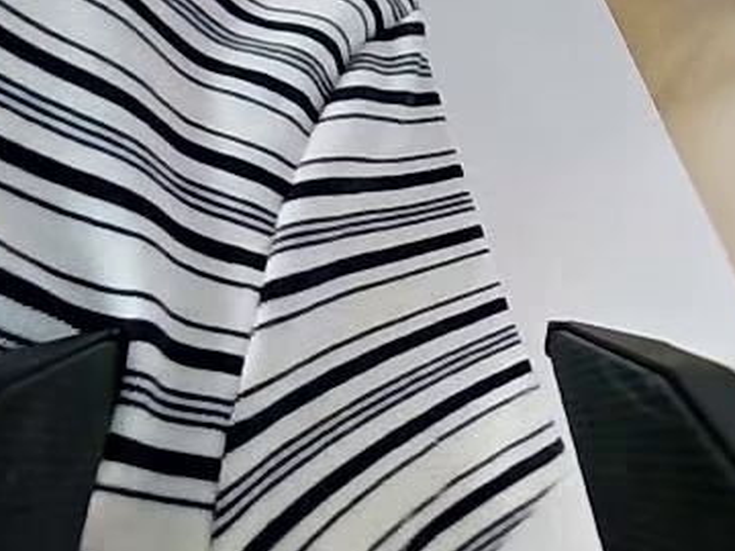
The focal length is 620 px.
Depth reading at the point at (11,470), in mm? No need to be exact. Return JSON. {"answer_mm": 70}
distance camera the point at (135,519)
Answer in mm. No need to be exact. Return JSON. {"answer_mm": 95}
does the point at (366,233) sit further than 210 mm away from the lens
Return JSON. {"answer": false}
How far back from the lens is the point at (442,262), in mm? No need to be exact. Return JSON. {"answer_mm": 151}
Camera-to-point at (105,296) range, in mm? No need to be exact. Return JSON. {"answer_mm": 98}
What depth does the camera see the point at (92,384) at, in mm? No need to be exact. Return JSON. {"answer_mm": 86}
Depth to the point at (201,327), please. Answer in mm. No need to be exact. Return JSON. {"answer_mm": 108}
Measure how far the point at (135,519) and the point at (442,262) are from each other. Answer in mm. No need to be exact. Return JSON. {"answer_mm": 88}
